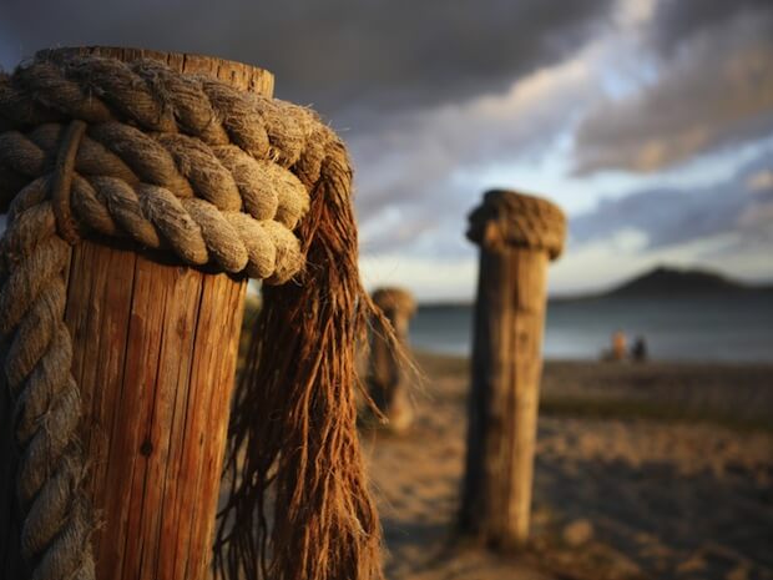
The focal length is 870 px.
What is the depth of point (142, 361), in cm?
117.1
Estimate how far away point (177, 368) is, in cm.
118.7
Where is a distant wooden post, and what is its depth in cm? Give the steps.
Pixel: (506, 363)
Edges: (494, 545), (519, 193)
Apparent span = √((519 − 494)² + (545 − 193)²) = 353 px
Physical span ≈ 95.0 cm
Depth = focal length × physical span ÷ apparent span = 870 × 95.0 ÷ 353 = 234.1 cm
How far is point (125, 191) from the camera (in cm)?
114.6
